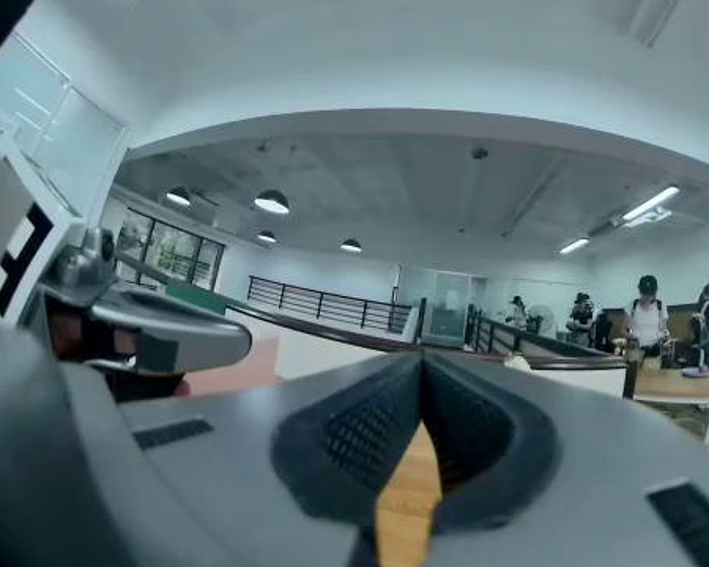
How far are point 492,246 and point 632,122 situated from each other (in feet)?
13.935

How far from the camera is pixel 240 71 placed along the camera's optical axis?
1687 millimetres

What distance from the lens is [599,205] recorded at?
2.695 meters

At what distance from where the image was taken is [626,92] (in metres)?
0.496

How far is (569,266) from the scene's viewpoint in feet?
12.624

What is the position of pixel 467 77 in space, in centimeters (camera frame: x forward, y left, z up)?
(90.2, -56.9, 114.5)

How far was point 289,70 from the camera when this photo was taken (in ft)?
4.660

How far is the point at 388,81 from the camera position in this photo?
107.9 centimetres

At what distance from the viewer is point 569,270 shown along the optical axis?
3845 millimetres

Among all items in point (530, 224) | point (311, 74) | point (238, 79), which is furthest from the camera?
point (530, 224)

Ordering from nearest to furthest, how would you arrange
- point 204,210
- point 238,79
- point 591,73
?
point 591,73, point 238,79, point 204,210

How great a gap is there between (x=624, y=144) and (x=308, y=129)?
1990 millimetres

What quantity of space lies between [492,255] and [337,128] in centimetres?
444.0

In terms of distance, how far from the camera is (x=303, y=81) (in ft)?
4.367

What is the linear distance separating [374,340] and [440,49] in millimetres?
1747

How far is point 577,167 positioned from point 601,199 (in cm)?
120.6

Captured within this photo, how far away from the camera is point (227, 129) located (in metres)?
1.634

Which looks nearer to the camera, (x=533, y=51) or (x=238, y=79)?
(x=533, y=51)

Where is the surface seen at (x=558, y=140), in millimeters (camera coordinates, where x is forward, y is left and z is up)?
(808, -1075, 749)

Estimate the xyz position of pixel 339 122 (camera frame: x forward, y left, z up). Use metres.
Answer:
(1.269, 0.142, 0.971)

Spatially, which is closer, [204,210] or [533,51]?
[533,51]

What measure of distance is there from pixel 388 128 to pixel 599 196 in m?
4.205

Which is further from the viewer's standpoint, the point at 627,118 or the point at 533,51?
the point at 533,51
